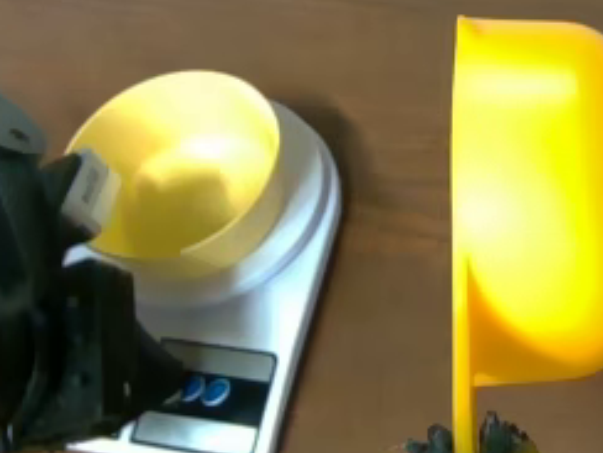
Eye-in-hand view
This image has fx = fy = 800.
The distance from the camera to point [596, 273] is 3.8 in.
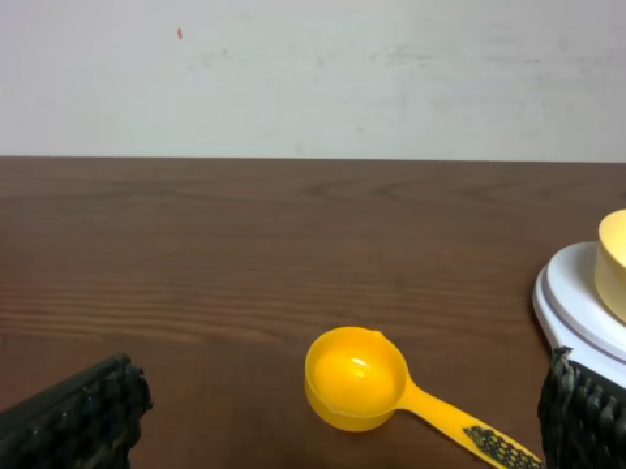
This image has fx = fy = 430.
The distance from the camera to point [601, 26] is 19.4 in.
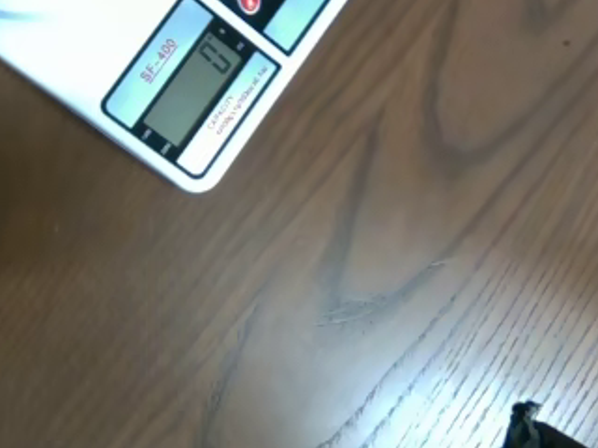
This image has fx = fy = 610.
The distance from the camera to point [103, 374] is 10.7 in.
